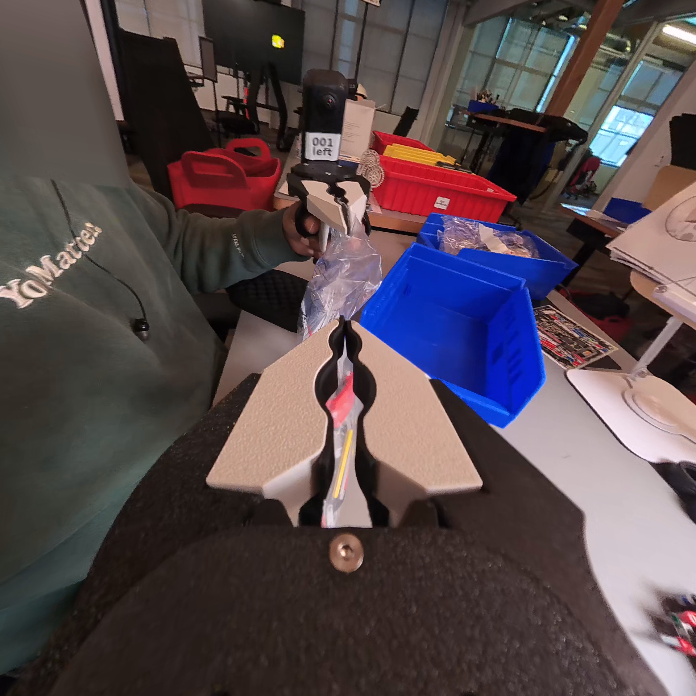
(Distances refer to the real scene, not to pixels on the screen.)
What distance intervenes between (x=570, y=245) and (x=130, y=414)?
4.93 m

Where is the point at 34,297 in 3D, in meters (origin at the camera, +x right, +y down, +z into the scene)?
(-0.205, -0.033, 0.191)

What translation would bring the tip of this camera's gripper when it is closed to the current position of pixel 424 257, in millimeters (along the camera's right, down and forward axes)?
(144, -157, 400)

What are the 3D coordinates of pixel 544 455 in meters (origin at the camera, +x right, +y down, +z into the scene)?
(0.245, 0.134, 0.364)

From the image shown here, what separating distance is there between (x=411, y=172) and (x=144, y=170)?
2539 mm

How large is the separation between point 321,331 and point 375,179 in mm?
826

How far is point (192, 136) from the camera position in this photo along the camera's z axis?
1053mm

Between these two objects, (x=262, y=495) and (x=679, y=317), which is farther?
(x=679, y=317)

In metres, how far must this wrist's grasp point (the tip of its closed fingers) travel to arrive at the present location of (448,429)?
0.09

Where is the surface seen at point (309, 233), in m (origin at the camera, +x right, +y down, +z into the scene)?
(-0.043, -0.127, 0.324)

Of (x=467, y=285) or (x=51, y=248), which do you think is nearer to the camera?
(x=51, y=248)

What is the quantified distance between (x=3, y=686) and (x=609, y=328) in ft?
7.88

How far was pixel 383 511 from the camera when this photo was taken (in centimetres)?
27.6

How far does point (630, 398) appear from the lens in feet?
1.54

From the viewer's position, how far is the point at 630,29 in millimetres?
4213

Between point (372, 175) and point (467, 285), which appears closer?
point (467, 285)

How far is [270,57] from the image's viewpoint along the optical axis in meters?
4.83

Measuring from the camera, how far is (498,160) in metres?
3.47

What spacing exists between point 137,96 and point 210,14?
5.90m

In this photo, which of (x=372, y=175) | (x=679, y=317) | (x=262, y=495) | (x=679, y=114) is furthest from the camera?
(x=679, y=114)

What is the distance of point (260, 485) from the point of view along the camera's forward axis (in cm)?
6.4

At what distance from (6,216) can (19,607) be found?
26.0 centimetres

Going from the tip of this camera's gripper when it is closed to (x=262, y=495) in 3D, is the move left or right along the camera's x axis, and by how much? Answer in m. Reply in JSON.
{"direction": "left", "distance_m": 0.018}

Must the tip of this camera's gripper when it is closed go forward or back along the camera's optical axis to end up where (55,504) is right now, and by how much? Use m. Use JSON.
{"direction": "forward", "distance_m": 0.042}

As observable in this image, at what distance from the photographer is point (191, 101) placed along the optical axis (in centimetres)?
106.2

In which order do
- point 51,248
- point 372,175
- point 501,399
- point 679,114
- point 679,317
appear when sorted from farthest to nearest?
point 679,114 → point 372,175 → point 679,317 → point 501,399 → point 51,248

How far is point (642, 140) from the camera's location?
3743 millimetres
